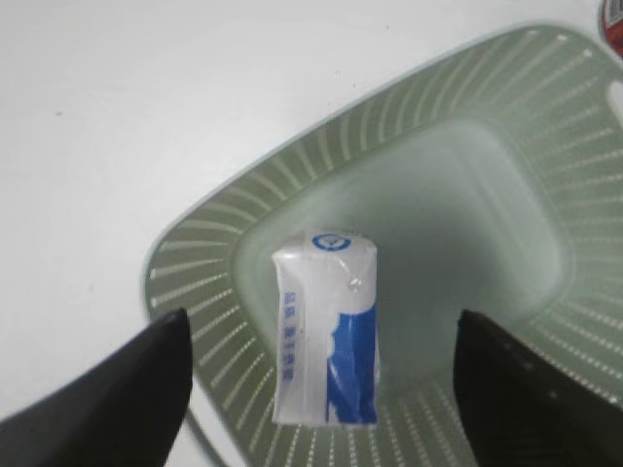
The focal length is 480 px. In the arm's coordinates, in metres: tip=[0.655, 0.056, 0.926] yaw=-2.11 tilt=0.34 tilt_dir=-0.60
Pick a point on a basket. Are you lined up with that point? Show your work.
Basket: pixel (468, 117)
Where the gripper would land: (317, 307)
Offset right in the image ≈ 0.084 m
Offset up in the image ≈ 0.087 m
Image right, in the arm's axes = (cos(yaw), sin(yaw)) = (cos(-2.11), sin(-2.11)) = (-0.513, -0.858)
Image up, in the arm's axes = (-sin(yaw), cos(yaw)) = (0.858, -0.513)
Move = offset right * image right + offset up * image up = 0.084 * (-0.513, -0.858) + 0.087 * (0.858, -0.513) = (0.032, -0.117) m
Target = tip + move = (0.655, 0.056) + (0.032, -0.117) = (0.687, -0.061) m
Distance to move = sqrt(0.032^2 + (-0.117)^2) = 0.121 m
Lined up (within 0.02 m)? 0.121 >= 0.02, so no
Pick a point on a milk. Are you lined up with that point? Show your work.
Milk: pixel (325, 331)
Where the gripper would land: (317, 307)
Offset right in the image ≈ 0.003 m
Offset up in the image ≈ -0.009 m
Image right, in the arm's axes = (cos(yaw), sin(yaw)) = (cos(-2.11), sin(-2.11)) = (-0.513, -0.858)
Image up, in the arm's axes = (-sin(yaw), cos(yaw)) = (0.858, -0.513)
Move = offset right * image right + offset up * image up = 0.003 * (-0.513, -0.858) + (-0.009) * (0.858, -0.513) = (-0.009, 0.002) m
Target = tip + move = (0.655, 0.056) + (-0.009, 0.002) = (0.646, 0.058) m
Distance to move = sqrt((-0.009)^2 + 0.002^2) = 0.009 m
Lined up (within 0.02 m)? 0.009 < 0.02, so yes
